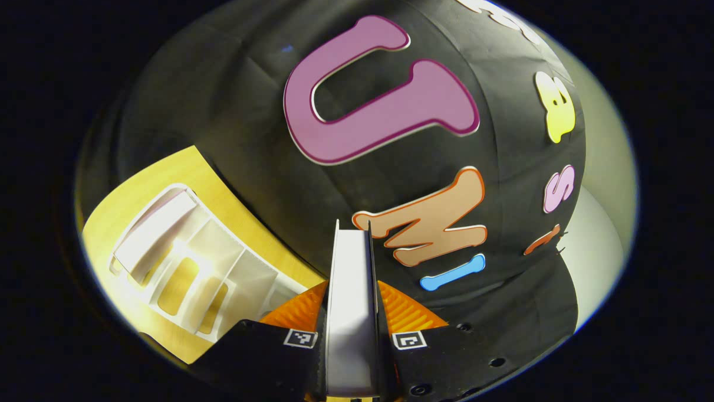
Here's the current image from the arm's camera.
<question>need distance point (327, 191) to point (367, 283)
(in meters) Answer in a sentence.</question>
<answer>Measured in 3D, the distance from point (327, 191) to point (367, 283) is 0.330 meters.</answer>
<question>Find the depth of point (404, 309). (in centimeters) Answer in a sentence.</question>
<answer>In this image, the depth of point (404, 309) is roughly 9.3 centimeters.</answer>
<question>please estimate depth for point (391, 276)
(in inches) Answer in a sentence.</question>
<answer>In camera coordinates, point (391, 276) has a depth of 24.8 inches.</answer>
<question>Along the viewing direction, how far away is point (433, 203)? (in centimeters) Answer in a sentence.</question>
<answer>From the viewpoint of this photo, point (433, 203) is 39.0 centimeters away.</answer>
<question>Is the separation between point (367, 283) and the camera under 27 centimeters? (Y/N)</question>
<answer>Y</answer>
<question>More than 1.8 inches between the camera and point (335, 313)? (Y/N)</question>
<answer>Y</answer>
